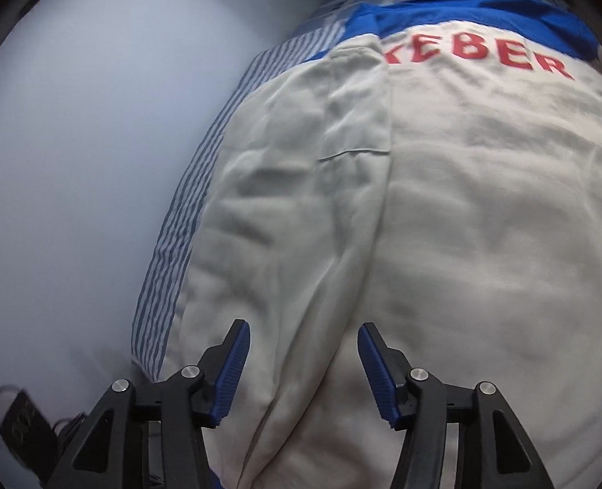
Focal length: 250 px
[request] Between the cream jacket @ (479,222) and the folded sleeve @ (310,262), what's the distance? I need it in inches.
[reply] 5.1 inches
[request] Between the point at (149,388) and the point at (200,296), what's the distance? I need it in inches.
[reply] 8.3 inches
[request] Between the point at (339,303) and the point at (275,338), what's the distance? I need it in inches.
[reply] 2.7 inches
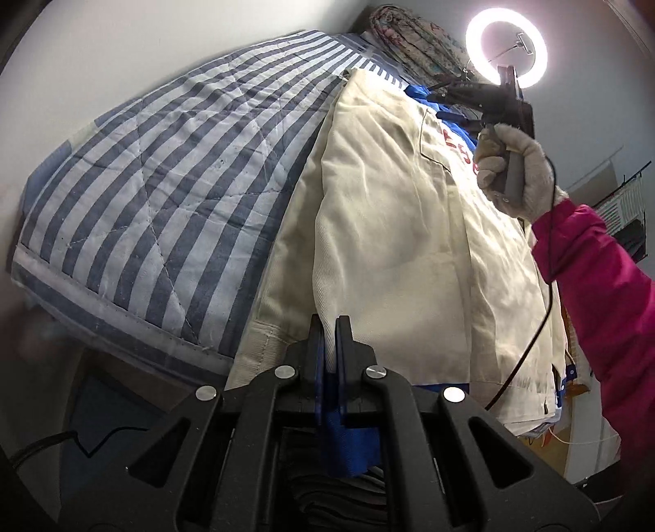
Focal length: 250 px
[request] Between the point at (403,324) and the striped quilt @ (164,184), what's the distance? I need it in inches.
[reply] 8.5 inches
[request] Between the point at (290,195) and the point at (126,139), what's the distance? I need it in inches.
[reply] 6.0 inches
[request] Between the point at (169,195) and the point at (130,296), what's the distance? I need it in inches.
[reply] 3.0 inches
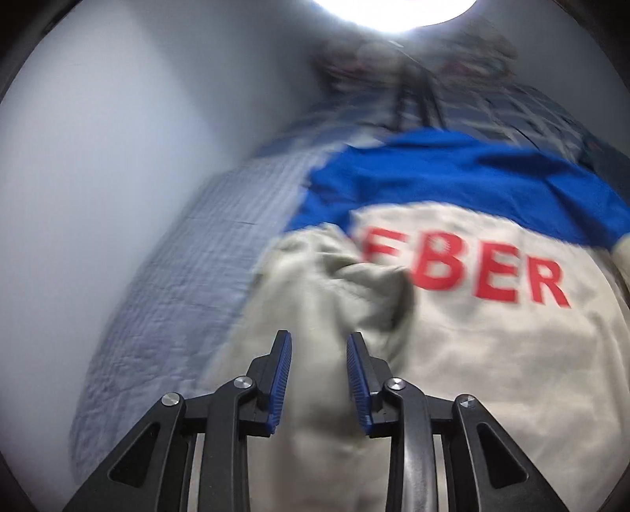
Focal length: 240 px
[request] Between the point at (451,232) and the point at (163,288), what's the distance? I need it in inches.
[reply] 14.0 inches
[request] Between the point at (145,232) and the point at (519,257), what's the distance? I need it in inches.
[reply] 21.9 inches
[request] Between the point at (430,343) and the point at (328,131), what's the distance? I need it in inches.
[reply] 20.4 inches
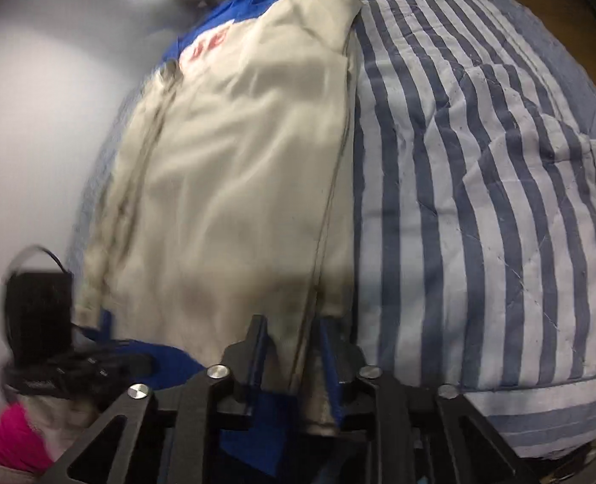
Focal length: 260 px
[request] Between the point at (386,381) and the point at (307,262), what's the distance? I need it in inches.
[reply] 2.8 inches
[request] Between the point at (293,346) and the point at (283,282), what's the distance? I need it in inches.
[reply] 1.3 inches
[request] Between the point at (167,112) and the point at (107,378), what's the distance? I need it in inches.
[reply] 13.6 inches
